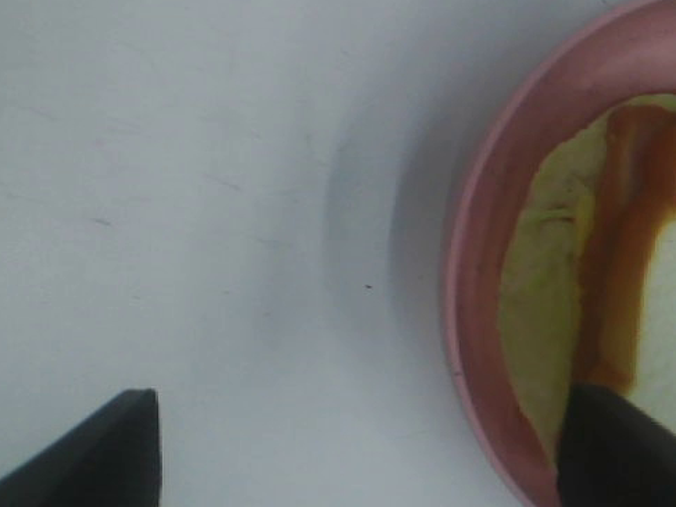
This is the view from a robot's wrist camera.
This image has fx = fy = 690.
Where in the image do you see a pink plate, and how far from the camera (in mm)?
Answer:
(474, 299), 248mm
